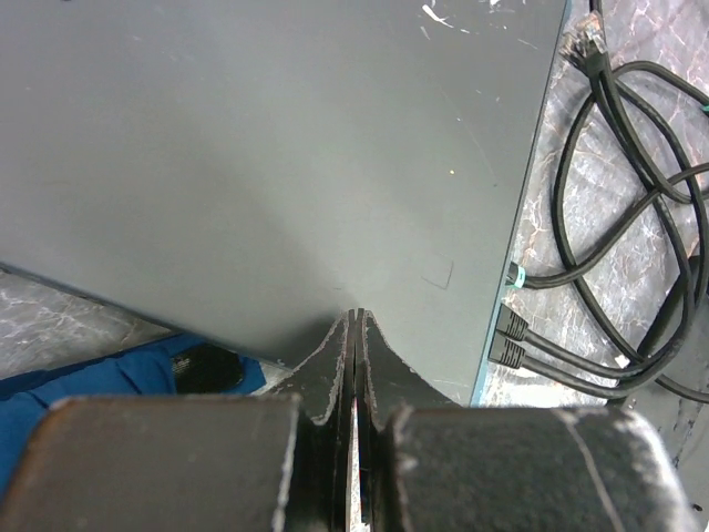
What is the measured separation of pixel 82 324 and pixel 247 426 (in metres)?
0.158

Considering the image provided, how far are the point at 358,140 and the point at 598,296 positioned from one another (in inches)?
8.18

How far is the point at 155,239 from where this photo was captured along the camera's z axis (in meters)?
0.132

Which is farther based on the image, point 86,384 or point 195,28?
point 195,28

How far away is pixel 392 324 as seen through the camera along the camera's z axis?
164 mm

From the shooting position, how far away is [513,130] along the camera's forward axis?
206 millimetres

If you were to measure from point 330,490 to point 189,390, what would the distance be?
0.399 feet

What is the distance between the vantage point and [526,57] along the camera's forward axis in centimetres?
21.7

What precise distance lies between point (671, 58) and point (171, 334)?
0.441 metres

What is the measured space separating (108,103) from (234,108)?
38 mm

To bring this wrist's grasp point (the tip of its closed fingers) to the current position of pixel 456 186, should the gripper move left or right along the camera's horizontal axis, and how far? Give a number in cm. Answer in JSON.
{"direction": "right", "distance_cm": 4.3}

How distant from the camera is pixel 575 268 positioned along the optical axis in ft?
0.875

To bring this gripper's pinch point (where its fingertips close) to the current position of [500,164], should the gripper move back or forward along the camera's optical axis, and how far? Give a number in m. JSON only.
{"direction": "forward", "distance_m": 0.050}

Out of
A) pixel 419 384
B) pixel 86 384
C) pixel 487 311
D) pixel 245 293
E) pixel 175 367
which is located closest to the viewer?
pixel 419 384

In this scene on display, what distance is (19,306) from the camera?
15.2 centimetres

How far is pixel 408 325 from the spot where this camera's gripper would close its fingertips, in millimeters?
27

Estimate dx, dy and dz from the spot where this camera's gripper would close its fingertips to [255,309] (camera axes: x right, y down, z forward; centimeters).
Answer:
(-3.3, -0.5, -0.7)

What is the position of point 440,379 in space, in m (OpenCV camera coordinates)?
(0.031, 0.044, 0.170)

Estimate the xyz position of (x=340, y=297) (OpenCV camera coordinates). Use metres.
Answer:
(-0.007, 0.011, 0.156)

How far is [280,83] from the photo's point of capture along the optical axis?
0.157m

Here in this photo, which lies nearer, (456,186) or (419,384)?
(419,384)

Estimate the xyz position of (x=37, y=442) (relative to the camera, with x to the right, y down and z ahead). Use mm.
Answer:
(-25, 13, 33)

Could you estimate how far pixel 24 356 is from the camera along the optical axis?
0.151 m

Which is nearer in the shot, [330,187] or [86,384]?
[86,384]

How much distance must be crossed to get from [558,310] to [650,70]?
8.68 inches

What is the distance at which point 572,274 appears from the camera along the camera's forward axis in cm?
26.3

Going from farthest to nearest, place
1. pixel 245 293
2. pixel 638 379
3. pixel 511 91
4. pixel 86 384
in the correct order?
pixel 638 379, pixel 511 91, pixel 245 293, pixel 86 384
